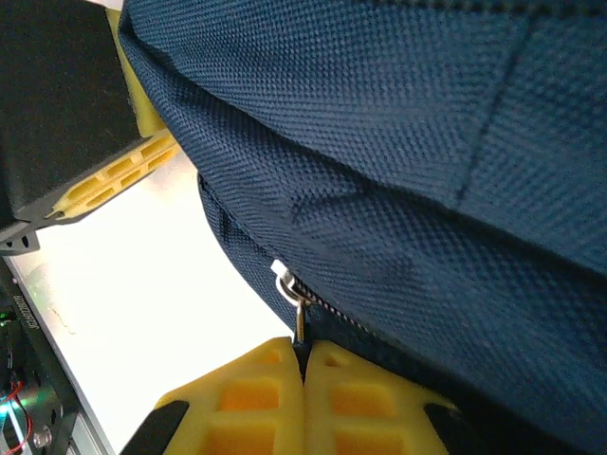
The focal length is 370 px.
Is the surface at column 277, row 66 more than 5cm from where the picture was taken?
Answer:
Yes.
Camera-to-surface at column 221, row 47 range? Tell me briefly.
Answer:
Close to 7.0cm.
So how far away from us is the surface at column 86, row 235 in this picture? Tell me briefly.
Answer:
It's 22.8cm away.
distance camera the surface at column 173, row 175
Tell me briefly.
Answer:
The surface at column 173, row 175 sits about 17.2cm away.
Which one's further back, the surface at column 192, row 32 or the surface at column 32, row 256? Tell me briefly.
Answer:
That's the surface at column 32, row 256.
